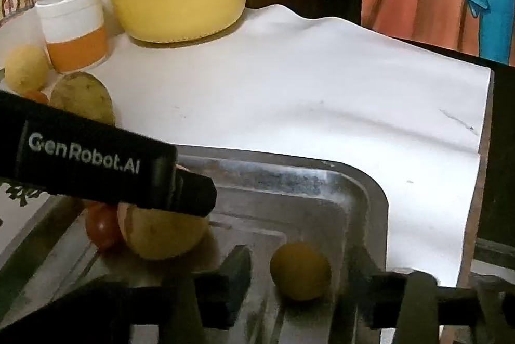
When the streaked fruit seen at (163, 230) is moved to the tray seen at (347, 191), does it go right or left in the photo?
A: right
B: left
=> A: right
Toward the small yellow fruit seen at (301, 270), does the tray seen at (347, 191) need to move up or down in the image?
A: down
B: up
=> A: down
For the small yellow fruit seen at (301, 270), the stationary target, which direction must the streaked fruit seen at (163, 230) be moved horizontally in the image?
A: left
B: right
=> B: right
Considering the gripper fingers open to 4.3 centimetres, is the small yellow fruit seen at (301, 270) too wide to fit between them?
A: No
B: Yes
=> A: No
